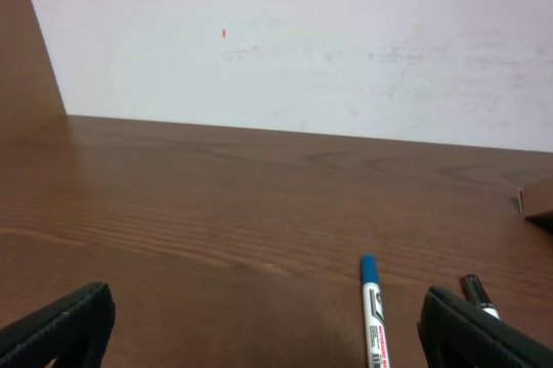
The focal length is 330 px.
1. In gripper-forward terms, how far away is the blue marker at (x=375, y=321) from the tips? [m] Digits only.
0.117
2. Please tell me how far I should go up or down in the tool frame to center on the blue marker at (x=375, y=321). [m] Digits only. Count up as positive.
-0.140
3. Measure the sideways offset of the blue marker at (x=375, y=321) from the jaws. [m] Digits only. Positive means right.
+0.088
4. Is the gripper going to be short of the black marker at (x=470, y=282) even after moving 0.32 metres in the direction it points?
No.
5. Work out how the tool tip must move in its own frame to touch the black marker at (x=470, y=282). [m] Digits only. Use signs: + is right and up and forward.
+0.190, -0.142, +0.163
